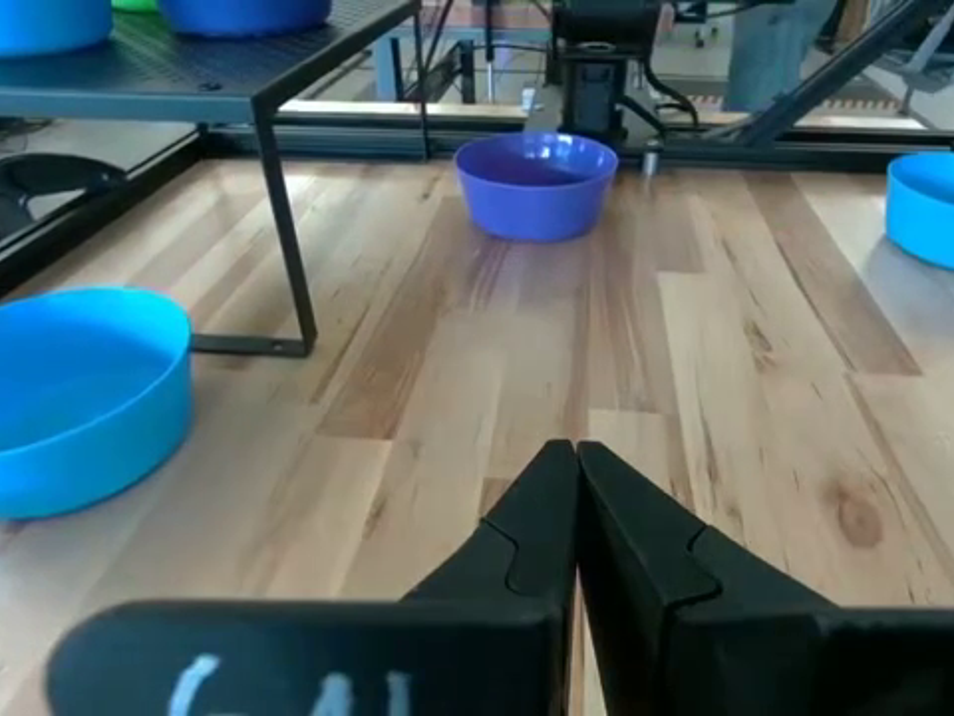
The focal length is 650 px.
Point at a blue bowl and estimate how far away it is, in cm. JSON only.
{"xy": [36, 410], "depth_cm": 30.2}
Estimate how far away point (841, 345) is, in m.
0.358
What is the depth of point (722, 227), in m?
0.479
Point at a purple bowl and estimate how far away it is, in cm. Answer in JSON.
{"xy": [549, 201], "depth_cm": 43.3}
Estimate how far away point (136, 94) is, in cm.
27.3
